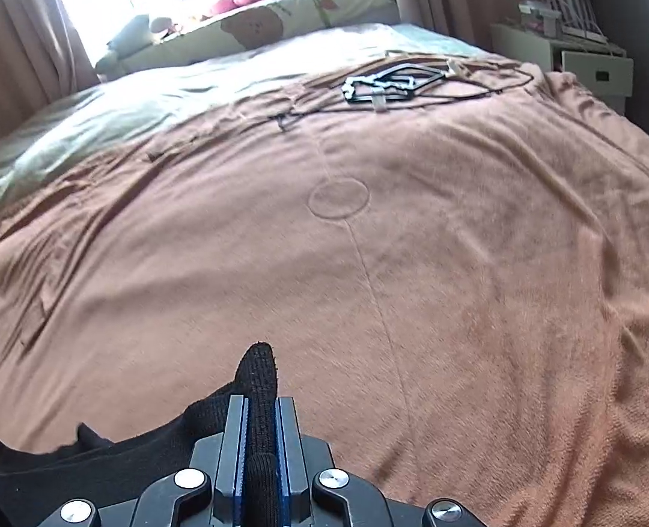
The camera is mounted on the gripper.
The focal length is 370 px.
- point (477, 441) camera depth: 0.183 m
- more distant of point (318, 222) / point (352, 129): point (352, 129)
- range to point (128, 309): 0.327 m
